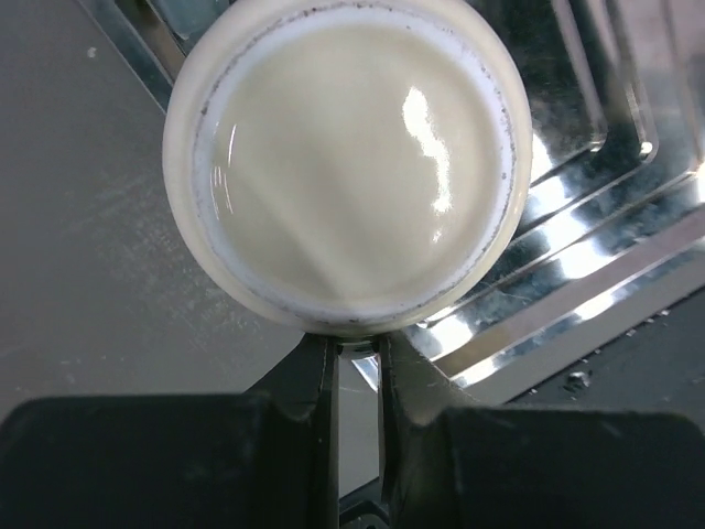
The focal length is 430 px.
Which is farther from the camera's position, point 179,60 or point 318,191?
point 179,60

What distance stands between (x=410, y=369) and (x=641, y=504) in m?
0.063

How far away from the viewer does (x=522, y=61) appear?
197 mm

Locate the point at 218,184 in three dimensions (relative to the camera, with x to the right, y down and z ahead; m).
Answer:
(-0.031, -0.018, 0.095)

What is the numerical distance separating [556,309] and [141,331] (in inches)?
9.11

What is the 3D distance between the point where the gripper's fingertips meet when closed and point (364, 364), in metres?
0.102

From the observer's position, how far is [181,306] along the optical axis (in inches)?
8.85

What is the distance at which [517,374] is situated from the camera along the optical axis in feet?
0.885

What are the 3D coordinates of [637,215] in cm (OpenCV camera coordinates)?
(15.5, -2.8, 23.6)

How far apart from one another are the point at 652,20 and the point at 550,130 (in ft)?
0.211

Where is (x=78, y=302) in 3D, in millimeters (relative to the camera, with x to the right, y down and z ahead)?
(-142, 19, 217)

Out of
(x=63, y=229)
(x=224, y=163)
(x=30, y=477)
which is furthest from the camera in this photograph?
(x=63, y=229)

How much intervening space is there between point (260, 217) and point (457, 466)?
76 mm

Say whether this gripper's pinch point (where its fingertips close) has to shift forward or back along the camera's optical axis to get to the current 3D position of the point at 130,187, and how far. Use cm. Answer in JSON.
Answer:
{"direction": "forward", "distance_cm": 4.9}

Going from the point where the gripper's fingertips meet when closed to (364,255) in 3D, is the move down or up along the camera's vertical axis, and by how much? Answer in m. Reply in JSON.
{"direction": "up", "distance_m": 0.022}

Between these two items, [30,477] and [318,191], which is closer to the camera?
[30,477]

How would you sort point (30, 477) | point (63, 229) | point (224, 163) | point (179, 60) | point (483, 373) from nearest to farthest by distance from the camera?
point (30, 477)
point (224, 163)
point (179, 60)
point (63, 229)
point (483, 373)

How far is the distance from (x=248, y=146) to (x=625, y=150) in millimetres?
209

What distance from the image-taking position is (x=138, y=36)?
17.3 cm

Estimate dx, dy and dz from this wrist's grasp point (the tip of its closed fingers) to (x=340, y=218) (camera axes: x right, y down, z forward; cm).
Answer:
(-0.5, -3.0, -4.9)

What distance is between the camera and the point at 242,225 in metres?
0.099

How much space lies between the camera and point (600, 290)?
24.6cm

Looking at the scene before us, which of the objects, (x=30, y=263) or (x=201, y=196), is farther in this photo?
(x=30, y=263)

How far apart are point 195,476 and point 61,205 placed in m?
0.213

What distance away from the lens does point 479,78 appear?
3.52 inches

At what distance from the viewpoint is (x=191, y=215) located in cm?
9.7

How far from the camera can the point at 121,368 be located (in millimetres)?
235
